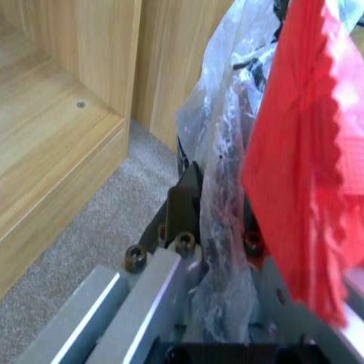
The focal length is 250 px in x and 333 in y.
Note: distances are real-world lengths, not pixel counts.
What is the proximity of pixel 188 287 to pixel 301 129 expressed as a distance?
0.197 feet

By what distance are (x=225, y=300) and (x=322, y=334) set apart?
0.127ft

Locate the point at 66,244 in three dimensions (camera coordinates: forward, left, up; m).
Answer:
(0.389, 0.184, -0.074)

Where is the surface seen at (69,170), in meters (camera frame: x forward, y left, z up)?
(0.351, 0.161, 0.012)

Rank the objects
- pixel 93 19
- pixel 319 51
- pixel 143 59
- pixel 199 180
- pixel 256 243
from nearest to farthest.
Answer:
pixel 319 51 → pixel 256 243 → pixel 199 180 → pixel 93 19 → pixel 143 59

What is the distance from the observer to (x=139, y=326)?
0.07m

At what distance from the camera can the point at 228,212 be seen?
0.11 metres

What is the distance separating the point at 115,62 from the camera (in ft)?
1.27

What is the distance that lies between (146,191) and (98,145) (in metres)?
0.12

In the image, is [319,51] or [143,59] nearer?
[319,51]

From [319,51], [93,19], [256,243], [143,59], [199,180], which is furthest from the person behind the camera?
[143,59]

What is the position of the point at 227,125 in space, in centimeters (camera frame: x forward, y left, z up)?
(12.0, -2.2, 2.1)

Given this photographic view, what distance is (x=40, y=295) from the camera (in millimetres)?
345

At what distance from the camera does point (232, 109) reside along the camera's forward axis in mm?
123

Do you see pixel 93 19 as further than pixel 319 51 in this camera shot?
Yes

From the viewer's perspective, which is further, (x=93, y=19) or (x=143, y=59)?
(x=143, y=59)

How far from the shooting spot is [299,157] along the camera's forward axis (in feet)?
0.24

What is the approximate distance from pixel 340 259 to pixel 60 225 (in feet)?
1.31

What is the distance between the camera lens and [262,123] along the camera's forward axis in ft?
0.29

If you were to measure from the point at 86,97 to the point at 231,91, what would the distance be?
0.37m

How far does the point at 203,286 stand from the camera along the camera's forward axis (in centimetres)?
10.2

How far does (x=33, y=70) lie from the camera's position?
43.2 centimetres

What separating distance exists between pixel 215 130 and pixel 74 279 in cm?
33.0
